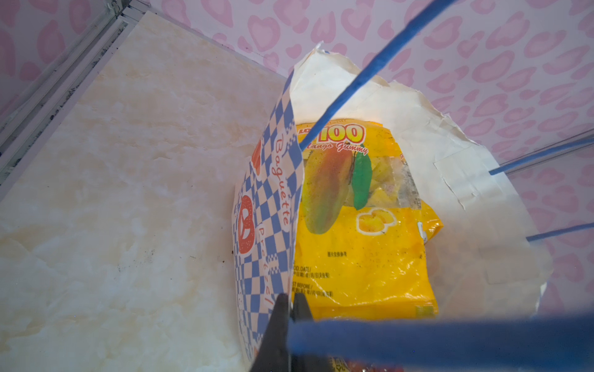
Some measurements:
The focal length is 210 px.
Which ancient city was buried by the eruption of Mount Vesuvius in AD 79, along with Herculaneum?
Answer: Pompeii
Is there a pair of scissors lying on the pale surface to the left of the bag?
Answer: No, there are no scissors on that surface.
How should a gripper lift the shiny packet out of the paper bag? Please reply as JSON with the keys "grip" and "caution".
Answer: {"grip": "Pinch the top edge of the packet gently and pull it up through the bag's opening", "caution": "Avoid squeezing hard or tearing the thin paper sides of the bag"}
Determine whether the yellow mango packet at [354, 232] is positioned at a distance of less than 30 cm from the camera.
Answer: yes
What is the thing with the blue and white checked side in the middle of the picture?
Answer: A paper bag
